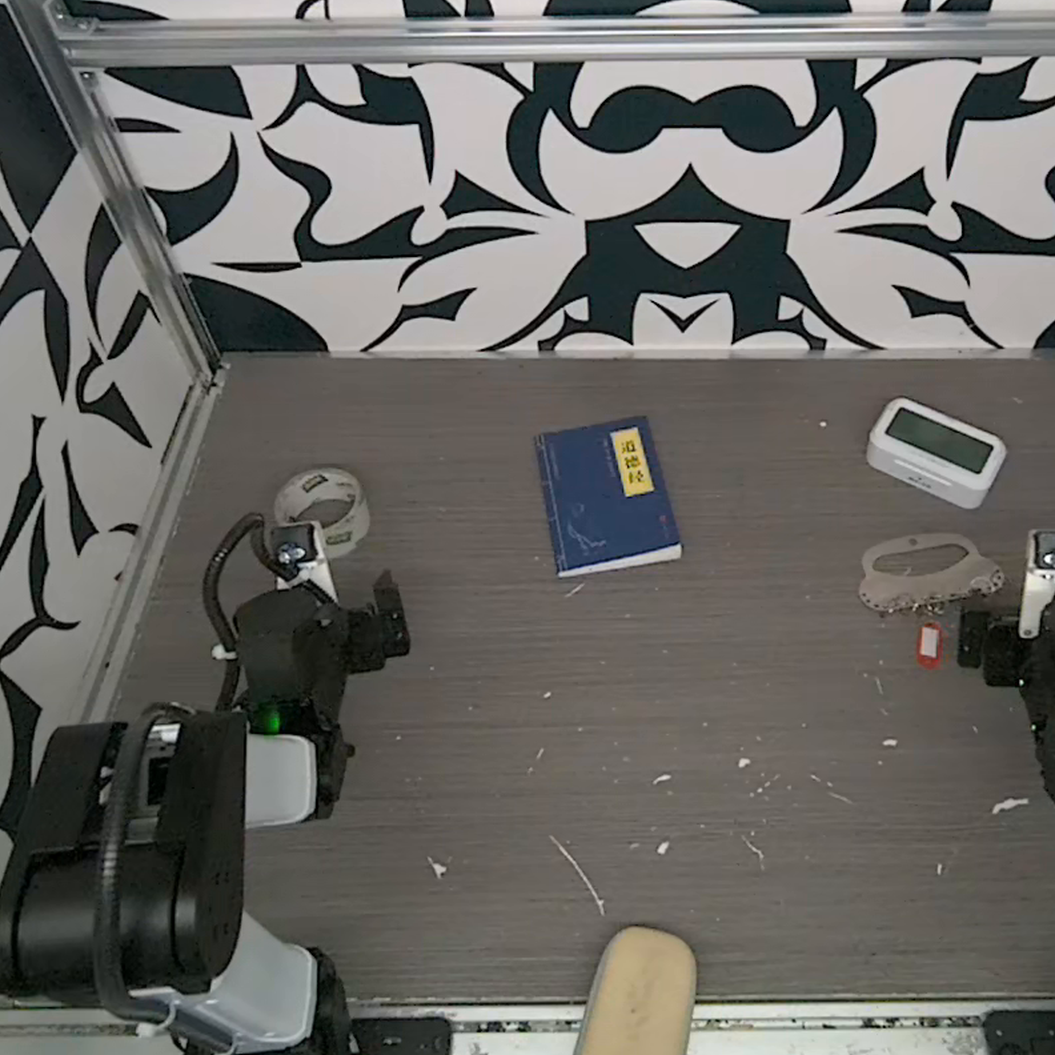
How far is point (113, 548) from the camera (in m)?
1.079
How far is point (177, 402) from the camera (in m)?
1.241
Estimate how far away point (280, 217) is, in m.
1.117
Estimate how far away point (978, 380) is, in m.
1.258
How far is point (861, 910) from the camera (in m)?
0.840
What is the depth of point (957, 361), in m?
1.250
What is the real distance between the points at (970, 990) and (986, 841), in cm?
12.3
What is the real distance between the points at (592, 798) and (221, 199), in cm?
74.2
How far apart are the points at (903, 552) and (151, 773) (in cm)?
75.6
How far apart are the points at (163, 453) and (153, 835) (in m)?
0.826
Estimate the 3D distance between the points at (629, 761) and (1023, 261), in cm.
72.7
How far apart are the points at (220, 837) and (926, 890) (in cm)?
59.5
